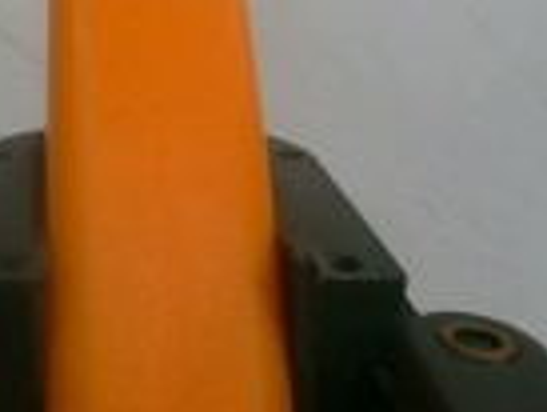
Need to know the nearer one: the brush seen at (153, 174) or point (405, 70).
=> the brush seen at (153, 174)
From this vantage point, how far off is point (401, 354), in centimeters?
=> about 7.8 cm
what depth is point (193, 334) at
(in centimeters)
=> about 8.0 cm
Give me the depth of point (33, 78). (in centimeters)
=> about 20.6 cm
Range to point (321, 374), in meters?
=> about 0.081 m
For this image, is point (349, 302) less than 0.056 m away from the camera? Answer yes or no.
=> no
